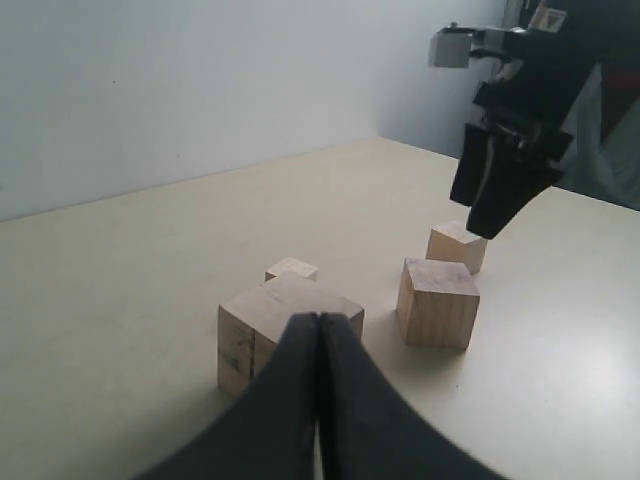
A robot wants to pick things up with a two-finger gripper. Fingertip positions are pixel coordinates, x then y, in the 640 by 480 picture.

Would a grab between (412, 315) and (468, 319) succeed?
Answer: No

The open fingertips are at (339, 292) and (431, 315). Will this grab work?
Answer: No

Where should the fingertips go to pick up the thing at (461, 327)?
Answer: [[390, 292], [484, 319]]

